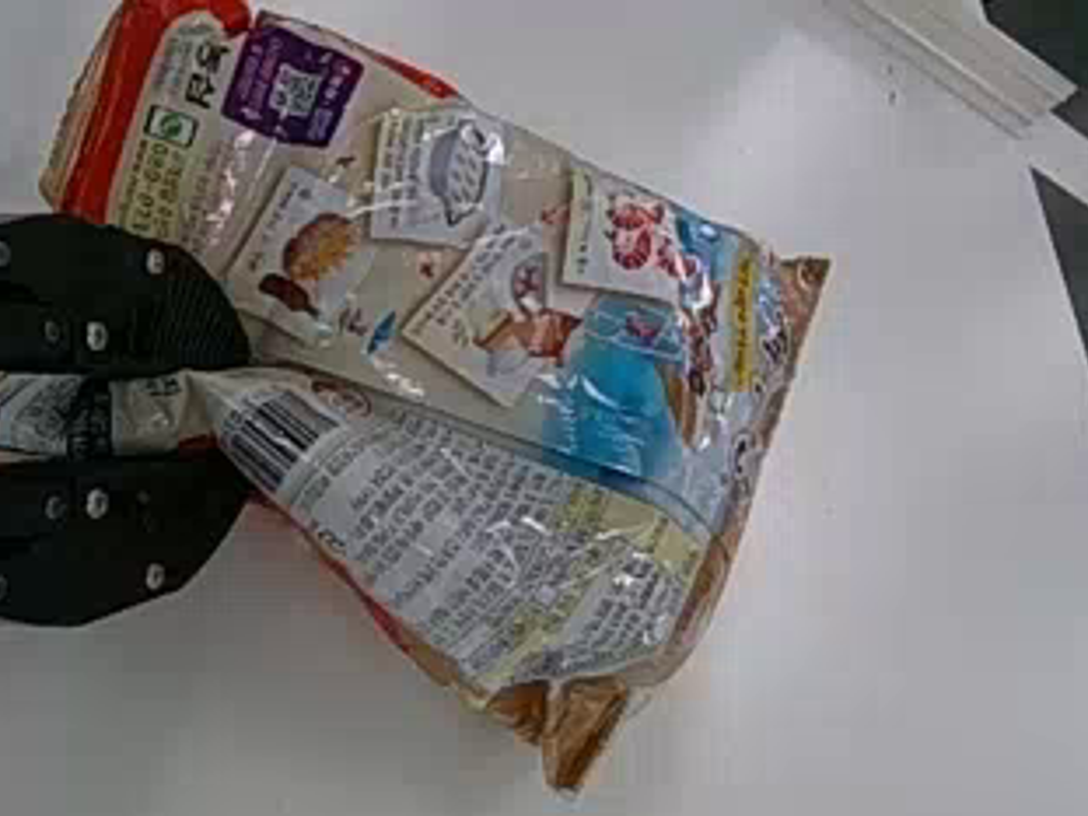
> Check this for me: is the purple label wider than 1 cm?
Yes.
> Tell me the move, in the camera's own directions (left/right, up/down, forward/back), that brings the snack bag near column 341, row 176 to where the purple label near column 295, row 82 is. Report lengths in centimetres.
left: 1.1, up: 2.4, forward: 0.2
